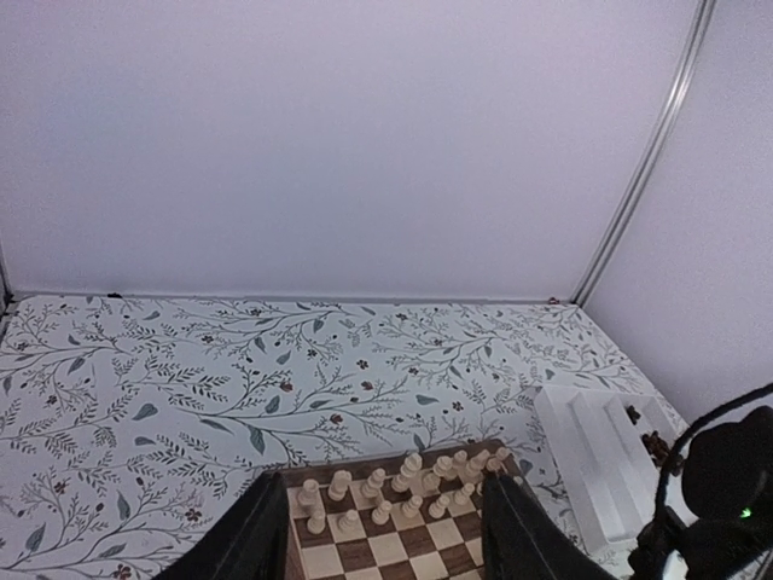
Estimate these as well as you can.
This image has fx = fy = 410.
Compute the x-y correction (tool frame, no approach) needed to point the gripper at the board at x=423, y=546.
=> right 1.4 inches and down 10.8 inches
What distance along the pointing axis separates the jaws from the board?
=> 5.1 inches
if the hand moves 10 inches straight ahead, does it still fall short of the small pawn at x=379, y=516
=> no
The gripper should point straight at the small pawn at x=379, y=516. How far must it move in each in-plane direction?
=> left 0.2 inches and down 9.9 inches
